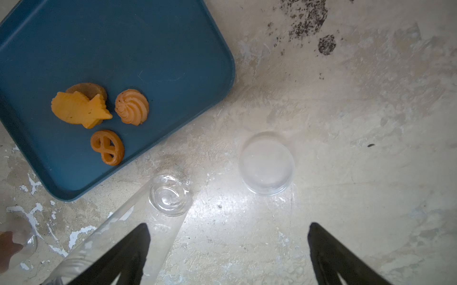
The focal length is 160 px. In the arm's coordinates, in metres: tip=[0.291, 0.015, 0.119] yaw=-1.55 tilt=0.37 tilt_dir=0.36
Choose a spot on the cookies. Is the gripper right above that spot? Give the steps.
Cookies: at (131, 107)
Spot straight below the gripper: (239, 174)
Gap right in the picture ≈ -0.128 m
Gap up in the picture ≈ 0.077 m
Picture right, in the arm's axes = (cos(yaw), sin(yaw)) = (cos(-1.55), sin(-1.55)) = (0.021, -1.000)
Picture up, in the arm's axes = (-sin(yaw), cos(yaw)) = (1.000, 0.021)
Move = gap right · picture right + gap up · picture up = -0.128 · (0.021, -1.000) + 0.077 · (1.000, 0.021) = (0.074, 0.130) m
New position = tip + move = (0.291, 0.015) + (0.074, 0.130) = (0.365, 0.145) m
Length of the move = √(0.074² + 0.130²) = 0.150 m
Lined up (within 0.02 m)? 0.150 ≥ 0.02, so no
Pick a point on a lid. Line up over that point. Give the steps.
Lid: at (267, 164)
Spot straight below the gripper: (239, 174)
Gap right in the picture ≈ 0.034 m
Gap up in the picture ≈ 0.013 m
Picture right, in the arm's axes = (cos(yaw), sin(yaw)) = (cos(-1.55), sin(-1.55)) = (0.021, -1.000)
Picture up, in the arm's axes = (-sin(yaw), cos(yaw)) = (1.000, 0.021)
Move = gap right · picture right + gap up · picture up = 0.034 · (0.021, -1.000) + 0.013 · (1.000, 0.021) = (0.014, -0.034) m
New position = tip + move = (0.291, 0.015) + (0.014, -0.034) = (0.305, -0.019) m
Length of the move = √(0.014² + (-0.034)²) = 0.037 m
Lined up to begin with (within 0.02 m)? 0.037 ≥ 0.02, so no
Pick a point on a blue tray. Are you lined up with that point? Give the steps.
Blue tray: at (148, 49)
Spot straight below the gripper: (239, 174)
Gap right in the picture ≈ -0.109 m
Gap up in the picture ≈ 0.141 m
Picture right, in the arm's axes = (cos(yaw), sin(yaw)) = (cos(-1.55), sin(-1.55)) = (0.021, -1.000)
Picture up, in the arm's axes = (-sin(yaw), cos(yaw)) = (1.000, 0.021)
Move = gap right · picture right + gap up · picture up = -0.109 · (0.021, -1.000) + 0.141 · (1.000, 0.021) = (0.139, 0.112) m
New position = tip + move = (0.291, 0.015) + (0.139, 0.112) = (0.430, 0.127) m
Length of the move = √(0.139² + 0.112²) = 0.179 m
Lined up (within 0.02 m)? 0.179 ≥ 0.02, so no
